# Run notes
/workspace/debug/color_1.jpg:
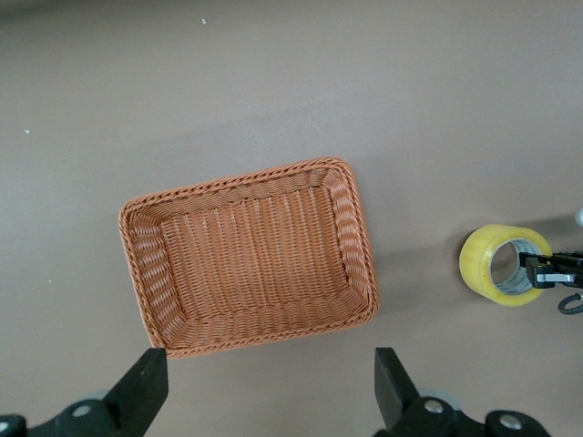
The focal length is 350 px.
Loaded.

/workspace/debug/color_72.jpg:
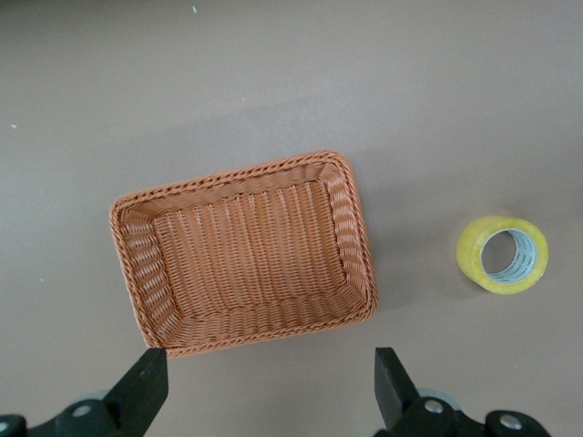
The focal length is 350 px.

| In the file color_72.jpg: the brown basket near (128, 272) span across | 24cm. |
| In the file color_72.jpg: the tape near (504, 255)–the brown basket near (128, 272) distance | 56cm. |
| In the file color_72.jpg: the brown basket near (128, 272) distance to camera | 49cm. |
